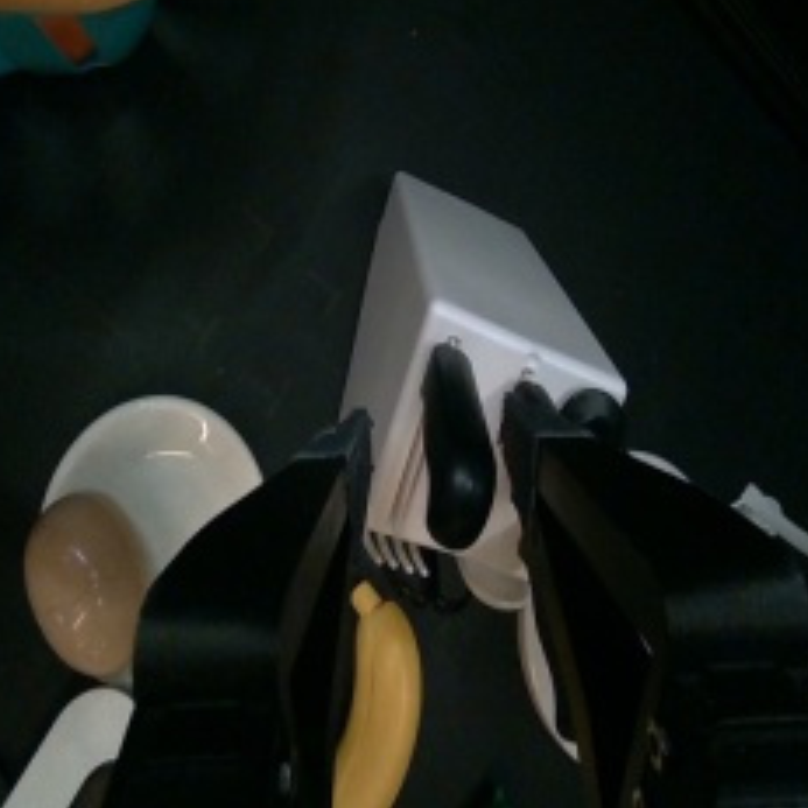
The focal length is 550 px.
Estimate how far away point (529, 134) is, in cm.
32.9
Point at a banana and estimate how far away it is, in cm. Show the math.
Position in the image: (379, 704)
Edges: (351, 696), (420, 703)
Span in the image = √((420 - 351)² + (703 - 696)²) = 69 px
True span ≈ 3.3 cm
Distance = focal length · true span / span in the image = 550 · 3.3 / 69 = 26.3 cm
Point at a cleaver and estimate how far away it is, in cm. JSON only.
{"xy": [459, 463], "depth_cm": 13.0}
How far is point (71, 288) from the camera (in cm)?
25.7
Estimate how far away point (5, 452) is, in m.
0.245
